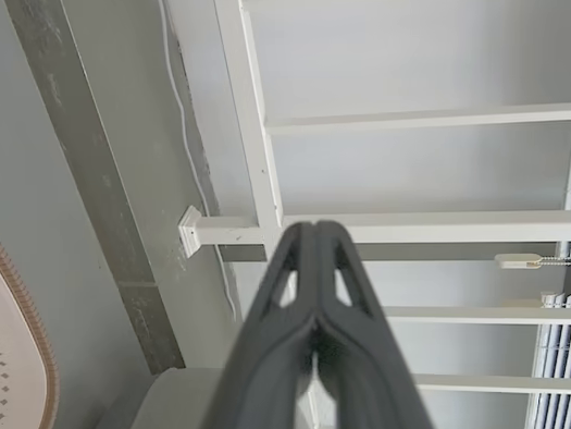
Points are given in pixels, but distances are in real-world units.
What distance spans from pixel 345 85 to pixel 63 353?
685 mm

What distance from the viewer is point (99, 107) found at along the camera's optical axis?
2.384 feet

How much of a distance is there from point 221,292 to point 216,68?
479 millimetres

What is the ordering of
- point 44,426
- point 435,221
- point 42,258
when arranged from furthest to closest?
1. point 435,221
2. point 42,258
3. point 44,426

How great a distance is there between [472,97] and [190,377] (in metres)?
0.717

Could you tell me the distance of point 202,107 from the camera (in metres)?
1.108

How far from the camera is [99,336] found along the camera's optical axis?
841mm

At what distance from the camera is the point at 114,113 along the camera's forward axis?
30.07 inches

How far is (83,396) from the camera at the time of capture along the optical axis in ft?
2.595

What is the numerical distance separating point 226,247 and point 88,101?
0.566 metres

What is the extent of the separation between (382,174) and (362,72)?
225 millimetres

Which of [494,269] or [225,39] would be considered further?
[494,269]

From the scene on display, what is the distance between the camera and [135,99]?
32.45 inches

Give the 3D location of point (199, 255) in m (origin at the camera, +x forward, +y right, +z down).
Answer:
(1.057, -0.168, 0.080)

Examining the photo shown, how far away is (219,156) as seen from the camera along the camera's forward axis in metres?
1.158

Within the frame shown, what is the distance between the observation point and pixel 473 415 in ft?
4.129

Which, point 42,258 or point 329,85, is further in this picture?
point 329,85

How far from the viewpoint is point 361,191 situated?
1163mm

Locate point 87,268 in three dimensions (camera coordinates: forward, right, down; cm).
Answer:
(81.6, -30.0, 8.1)

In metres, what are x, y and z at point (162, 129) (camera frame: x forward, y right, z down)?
(0.916, -0.209, -0.147)

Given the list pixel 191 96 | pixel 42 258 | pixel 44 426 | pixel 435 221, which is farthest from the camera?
pixel 191 96

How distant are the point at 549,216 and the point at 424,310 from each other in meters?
0.301

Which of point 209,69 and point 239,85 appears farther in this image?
point 209,69
